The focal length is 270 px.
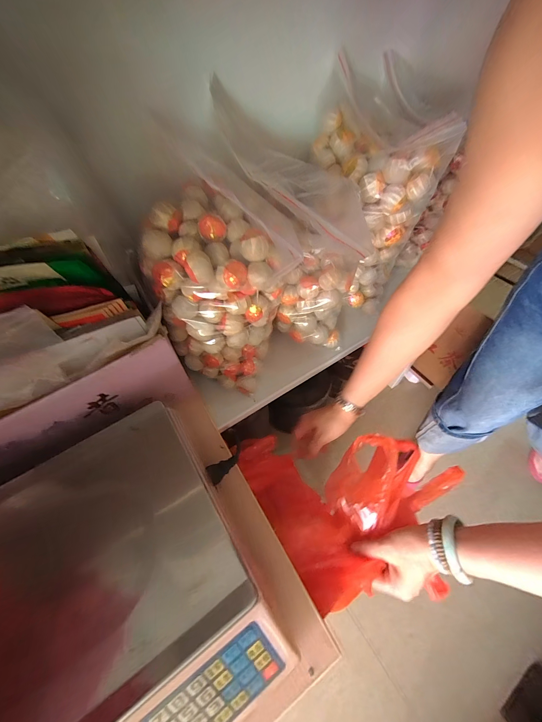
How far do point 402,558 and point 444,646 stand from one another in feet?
2.236

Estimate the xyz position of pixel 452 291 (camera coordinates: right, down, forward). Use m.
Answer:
(0.213, -0.082, 0.319)

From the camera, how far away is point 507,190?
8.30 inches

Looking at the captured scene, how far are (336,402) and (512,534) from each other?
0.794 feet

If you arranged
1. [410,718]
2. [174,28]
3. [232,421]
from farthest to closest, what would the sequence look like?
[410,718], [232,421], [174,28]

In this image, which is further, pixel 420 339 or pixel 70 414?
pixel 420 339

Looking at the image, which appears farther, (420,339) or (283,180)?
(420,339)

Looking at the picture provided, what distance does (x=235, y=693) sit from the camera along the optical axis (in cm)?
25.0

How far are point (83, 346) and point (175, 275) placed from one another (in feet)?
0.433

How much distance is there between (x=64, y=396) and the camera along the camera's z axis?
30.7 centimetres

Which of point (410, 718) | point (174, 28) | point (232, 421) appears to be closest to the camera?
point (174, 28)

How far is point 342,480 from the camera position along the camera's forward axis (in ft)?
1.407

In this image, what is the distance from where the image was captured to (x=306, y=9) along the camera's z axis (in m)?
0.334

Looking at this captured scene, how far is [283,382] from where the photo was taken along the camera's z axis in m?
0.495

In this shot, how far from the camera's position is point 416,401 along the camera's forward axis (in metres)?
1.066

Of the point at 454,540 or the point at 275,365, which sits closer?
the point at 454,540

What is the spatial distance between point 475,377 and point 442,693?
779mm

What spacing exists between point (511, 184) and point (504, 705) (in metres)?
1.125

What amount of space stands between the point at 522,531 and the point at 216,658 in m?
0.319

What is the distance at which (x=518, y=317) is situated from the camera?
0.449 meters

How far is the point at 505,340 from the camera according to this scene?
0.467m

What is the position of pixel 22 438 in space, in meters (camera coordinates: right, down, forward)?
(-0.285, 0.089, 0.311)

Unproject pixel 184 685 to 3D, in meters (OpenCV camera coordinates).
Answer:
(-0.073, 0.273, 0.229)
